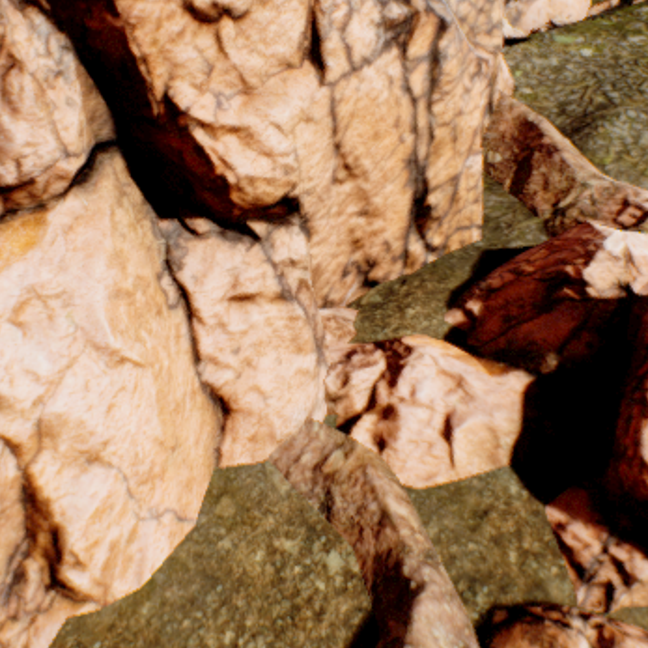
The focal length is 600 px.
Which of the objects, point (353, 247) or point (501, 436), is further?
point (353, 247)

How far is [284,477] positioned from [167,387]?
460cm

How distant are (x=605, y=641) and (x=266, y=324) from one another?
1165cm

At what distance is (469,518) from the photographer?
1881 cm

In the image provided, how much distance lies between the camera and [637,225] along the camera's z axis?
26.9m

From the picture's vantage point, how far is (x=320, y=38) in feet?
57.3

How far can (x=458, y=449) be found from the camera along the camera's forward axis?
784 inches

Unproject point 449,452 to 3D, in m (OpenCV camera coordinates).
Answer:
(3.75, 3.78, 19.82)

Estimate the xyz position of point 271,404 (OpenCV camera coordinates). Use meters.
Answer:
(-1.77, 2.40, 19.62)

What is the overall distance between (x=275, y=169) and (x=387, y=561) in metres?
11.3

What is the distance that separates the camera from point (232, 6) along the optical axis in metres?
15.6

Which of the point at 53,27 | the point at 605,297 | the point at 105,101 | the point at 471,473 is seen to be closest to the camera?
the point at 53,27

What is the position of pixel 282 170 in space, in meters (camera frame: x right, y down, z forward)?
(-1.32, -4.80, 17.86)

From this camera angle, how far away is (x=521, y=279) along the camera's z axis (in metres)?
24.3

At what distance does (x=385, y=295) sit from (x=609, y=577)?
40.2ft

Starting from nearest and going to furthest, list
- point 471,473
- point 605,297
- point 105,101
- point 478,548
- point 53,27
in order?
point 53,27 < point 105,101 < point 478,548 < point 471,473 < point 605,297

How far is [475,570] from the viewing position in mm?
17637

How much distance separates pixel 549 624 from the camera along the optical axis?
16.2 m

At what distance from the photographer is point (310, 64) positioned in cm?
1748

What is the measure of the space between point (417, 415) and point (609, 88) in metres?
26.1

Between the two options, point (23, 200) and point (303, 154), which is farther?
point (303, 154)

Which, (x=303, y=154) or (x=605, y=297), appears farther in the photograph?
(x=605, y=297)

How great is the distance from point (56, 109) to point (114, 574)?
12.3 m
